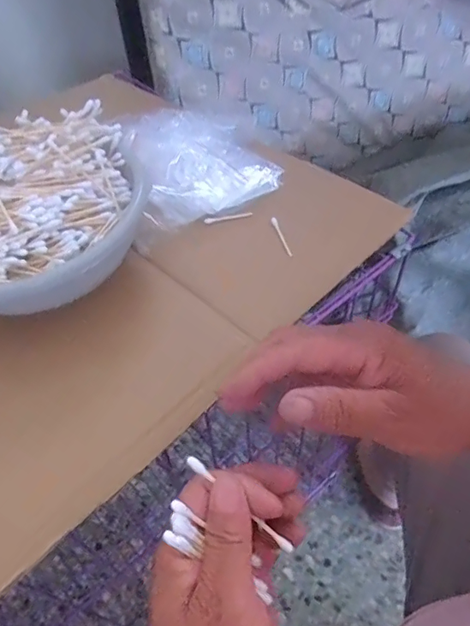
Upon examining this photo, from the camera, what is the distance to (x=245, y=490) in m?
0.240

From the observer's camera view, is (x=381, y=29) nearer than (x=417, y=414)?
No

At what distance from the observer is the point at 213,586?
208 mm

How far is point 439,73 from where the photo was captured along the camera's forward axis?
0.806 metres

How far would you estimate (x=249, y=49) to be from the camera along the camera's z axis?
0.711m

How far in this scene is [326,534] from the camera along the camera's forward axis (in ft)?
2.690

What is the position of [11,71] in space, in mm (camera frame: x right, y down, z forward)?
(-444, -480, 952)

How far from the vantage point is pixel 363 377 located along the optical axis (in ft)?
0.797

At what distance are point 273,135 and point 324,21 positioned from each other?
182 millimetres

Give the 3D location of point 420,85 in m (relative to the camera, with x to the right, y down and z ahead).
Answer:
(0.318, -0.390, 0.816)

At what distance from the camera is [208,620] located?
201 mm

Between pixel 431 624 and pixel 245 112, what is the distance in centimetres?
71.7

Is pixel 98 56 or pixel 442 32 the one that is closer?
pixel 442 32

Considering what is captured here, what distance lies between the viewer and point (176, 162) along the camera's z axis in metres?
0.446

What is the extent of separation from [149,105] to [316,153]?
1.099 feet

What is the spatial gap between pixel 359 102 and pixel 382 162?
0.471 ft

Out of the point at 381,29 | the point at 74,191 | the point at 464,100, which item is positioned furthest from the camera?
the point at 464,100

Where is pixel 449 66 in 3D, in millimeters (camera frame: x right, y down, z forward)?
(358, -413, 798)

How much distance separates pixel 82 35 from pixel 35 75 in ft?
0.422

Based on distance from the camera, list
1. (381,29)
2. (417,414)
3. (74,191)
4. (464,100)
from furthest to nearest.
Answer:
(464,100)
(381,29)
(74,191)
(417,414)

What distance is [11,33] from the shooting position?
916 millimetres

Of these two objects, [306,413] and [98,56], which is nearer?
[306,413]

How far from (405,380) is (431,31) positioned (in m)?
0.734
